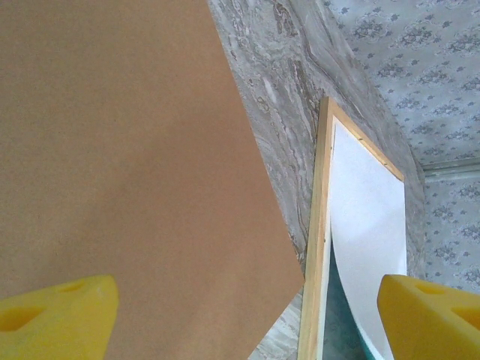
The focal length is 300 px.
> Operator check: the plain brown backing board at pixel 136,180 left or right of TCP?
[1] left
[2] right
1
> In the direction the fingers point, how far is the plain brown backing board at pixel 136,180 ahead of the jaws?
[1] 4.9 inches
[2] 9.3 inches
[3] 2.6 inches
1
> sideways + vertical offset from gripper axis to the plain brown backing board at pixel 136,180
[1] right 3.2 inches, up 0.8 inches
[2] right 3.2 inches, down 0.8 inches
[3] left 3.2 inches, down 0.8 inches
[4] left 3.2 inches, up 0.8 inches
3
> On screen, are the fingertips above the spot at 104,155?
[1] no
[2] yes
1
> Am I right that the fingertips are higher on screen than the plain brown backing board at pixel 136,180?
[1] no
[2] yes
1
